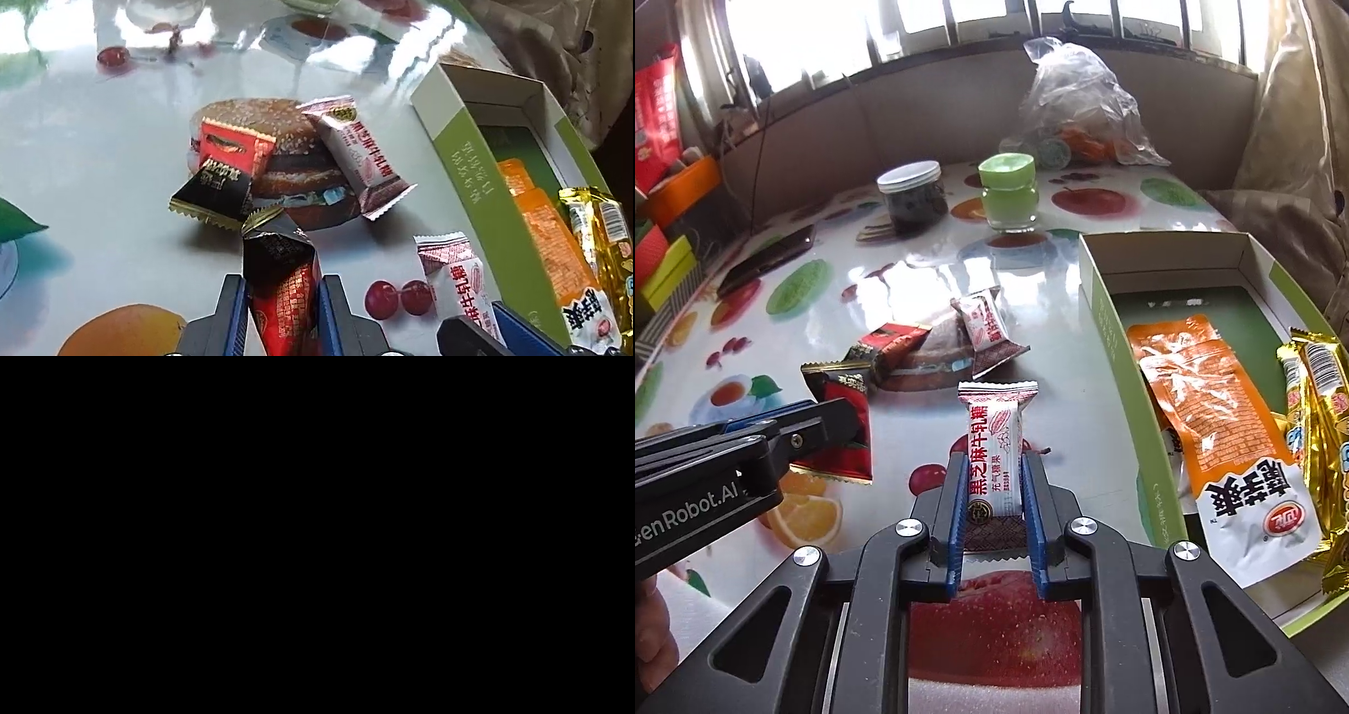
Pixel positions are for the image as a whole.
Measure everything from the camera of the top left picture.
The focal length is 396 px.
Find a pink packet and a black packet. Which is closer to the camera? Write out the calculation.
Pink packet: pixel (361, 156), depth: about 19.2 cm
Black packet: pixel (215, 193), depth: about 15.9 cm
Compare the depths: 15.9 < 19.2
Closer: black packet
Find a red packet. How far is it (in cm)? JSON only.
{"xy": [231, 145], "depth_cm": 18.1}
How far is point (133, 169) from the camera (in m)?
0.17
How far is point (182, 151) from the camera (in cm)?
18.4
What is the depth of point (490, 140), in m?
0.26
